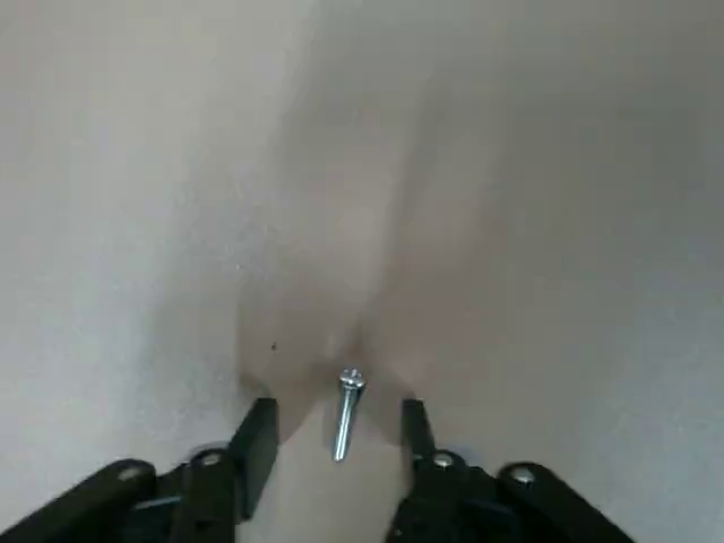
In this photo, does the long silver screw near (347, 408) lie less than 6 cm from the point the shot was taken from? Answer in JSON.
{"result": false}
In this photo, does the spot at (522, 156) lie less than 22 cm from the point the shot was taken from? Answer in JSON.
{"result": true}
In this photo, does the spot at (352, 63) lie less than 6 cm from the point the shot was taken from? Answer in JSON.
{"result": false}
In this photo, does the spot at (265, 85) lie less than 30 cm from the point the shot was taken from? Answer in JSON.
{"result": true}
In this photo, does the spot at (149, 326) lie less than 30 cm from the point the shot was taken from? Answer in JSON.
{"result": true}
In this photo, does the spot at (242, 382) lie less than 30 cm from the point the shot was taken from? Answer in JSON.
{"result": true}
